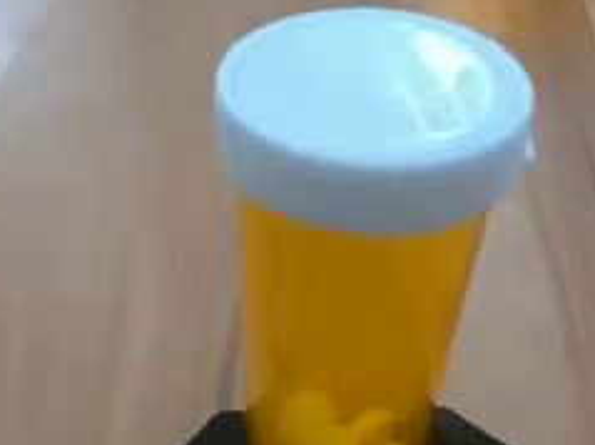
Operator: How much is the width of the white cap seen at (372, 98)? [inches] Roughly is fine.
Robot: 1 in
